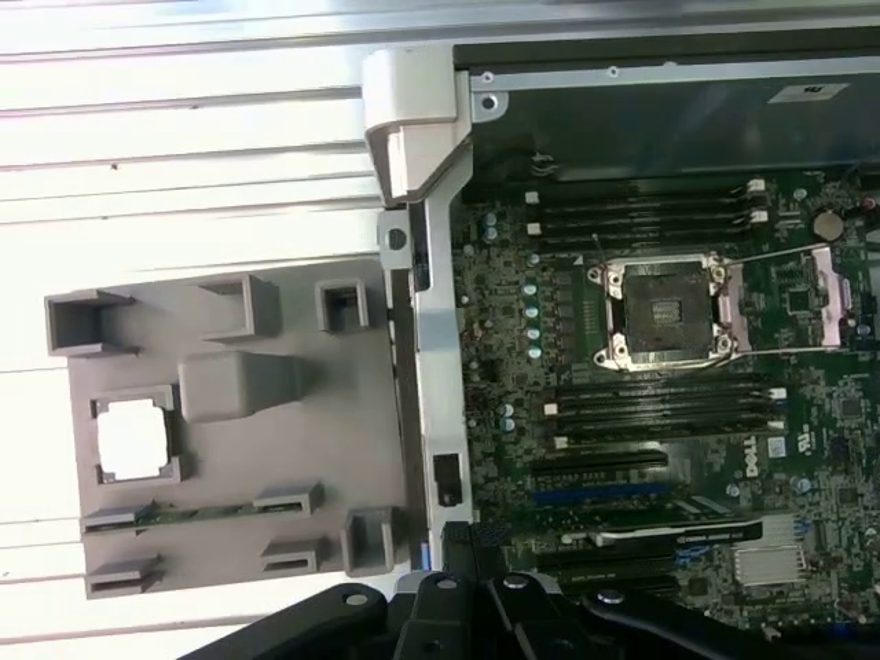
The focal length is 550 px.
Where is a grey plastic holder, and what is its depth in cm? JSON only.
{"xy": [234, 384], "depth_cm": 22.9}
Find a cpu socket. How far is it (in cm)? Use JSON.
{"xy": [664, 314], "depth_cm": 35.9}
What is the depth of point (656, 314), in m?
0.359
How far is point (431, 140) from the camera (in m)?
0.214
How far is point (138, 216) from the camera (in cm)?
37.6
